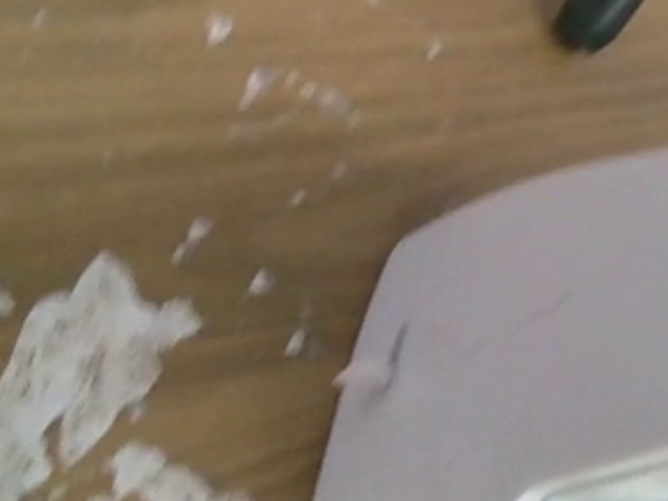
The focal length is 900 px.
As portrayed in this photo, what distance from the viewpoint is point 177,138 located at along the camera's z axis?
21.5cm

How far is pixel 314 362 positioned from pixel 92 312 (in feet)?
0.165

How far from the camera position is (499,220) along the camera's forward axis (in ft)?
0.632

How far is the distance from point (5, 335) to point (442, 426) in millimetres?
86

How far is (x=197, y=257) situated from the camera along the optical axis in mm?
207

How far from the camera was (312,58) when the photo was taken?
241 mm

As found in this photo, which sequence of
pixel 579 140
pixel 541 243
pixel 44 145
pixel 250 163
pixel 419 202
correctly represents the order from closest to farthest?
1. pixel 541 243
2. pixel 44 145
3. pixel 250 163
4. pixel 419 202
5. pixel 579 140

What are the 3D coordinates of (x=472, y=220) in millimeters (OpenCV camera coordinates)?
(31, -7, 203)

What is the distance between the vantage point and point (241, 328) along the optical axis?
0.676 feet

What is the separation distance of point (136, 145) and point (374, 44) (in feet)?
0.251

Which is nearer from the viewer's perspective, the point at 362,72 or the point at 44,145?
the point at 44,145

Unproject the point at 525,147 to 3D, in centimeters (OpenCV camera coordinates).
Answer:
(5.7, -3.1, 26.9)

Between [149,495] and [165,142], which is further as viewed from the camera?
[165,142]

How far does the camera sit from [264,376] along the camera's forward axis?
0.205 m

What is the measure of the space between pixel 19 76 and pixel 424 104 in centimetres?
10.4

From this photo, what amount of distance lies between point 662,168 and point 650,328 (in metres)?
0.033

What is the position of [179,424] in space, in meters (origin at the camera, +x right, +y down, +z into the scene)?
(-0.032, 0.037, 0.192)

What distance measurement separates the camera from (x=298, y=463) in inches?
7.93

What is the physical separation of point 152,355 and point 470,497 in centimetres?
7.7

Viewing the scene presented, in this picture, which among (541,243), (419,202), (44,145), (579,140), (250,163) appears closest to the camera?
(541,243)

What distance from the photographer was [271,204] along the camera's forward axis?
0.220 metres

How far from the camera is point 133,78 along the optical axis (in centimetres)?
21.4
